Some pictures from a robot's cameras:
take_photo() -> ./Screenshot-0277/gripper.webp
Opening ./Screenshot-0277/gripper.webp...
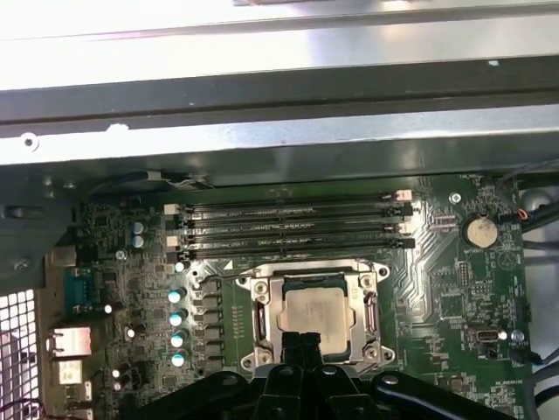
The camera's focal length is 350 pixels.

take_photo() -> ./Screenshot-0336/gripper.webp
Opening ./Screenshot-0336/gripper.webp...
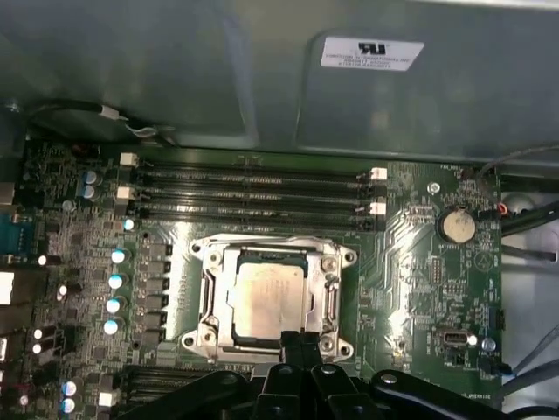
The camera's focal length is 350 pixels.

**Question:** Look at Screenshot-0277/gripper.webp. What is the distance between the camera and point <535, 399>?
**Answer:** Point <535, 399> is at a depth of 9.2 inches.

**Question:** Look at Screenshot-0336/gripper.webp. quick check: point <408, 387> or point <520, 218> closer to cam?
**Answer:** For point <408, 387> versus point <520, 218>, closer to the camera is point <408, 387>.

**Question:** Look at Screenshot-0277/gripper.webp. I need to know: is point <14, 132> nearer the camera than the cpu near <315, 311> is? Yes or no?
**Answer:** Yes

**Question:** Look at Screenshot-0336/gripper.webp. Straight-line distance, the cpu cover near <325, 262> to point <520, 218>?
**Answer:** The straight-line distance between the cpu cover near <325, 262> and point <520, 218> is 5.3 inches.

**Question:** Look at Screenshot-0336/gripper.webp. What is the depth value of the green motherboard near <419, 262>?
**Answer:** From where the picture was taken, the green motherboard near <419, 262> is about 8.4 inches away.

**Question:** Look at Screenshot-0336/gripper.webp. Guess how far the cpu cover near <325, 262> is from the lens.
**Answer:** The estimated depth of the cpu cover near <325, 262> from the camera is 8.1 inches.

